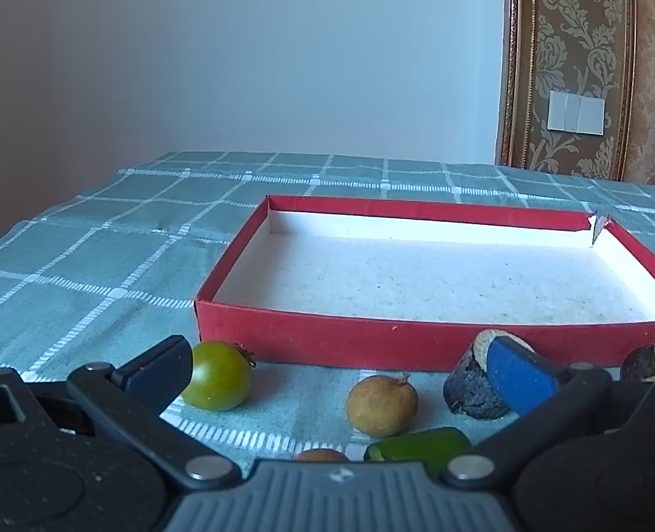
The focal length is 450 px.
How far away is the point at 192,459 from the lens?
2.57 inches

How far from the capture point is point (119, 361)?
0.740 feet

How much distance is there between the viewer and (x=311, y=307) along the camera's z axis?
0.930ft

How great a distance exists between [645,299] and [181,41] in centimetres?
88.5

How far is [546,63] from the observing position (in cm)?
81.5

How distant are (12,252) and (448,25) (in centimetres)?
88.0

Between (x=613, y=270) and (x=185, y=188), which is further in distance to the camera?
(x=185, y=188)

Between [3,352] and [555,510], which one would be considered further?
[3,352]

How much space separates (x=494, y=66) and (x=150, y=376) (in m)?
0.945

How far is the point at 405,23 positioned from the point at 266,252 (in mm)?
702

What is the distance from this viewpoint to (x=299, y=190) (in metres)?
0.531

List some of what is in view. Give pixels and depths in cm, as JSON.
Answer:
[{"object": "green tomato", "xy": [218, 376], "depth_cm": 18.9}, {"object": "brown longan-like fruit", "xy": [382, 404], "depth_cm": 18.1}]

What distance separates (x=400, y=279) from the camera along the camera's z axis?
319mm

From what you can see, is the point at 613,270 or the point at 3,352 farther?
the point at 613,270

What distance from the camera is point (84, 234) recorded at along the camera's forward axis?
0.385 m

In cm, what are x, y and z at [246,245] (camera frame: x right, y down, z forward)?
(-5.9, -1.5, 31.9)

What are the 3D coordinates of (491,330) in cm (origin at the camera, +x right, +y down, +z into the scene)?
(7.8, 3.1, 20.2)

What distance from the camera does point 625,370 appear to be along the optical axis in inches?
7.44
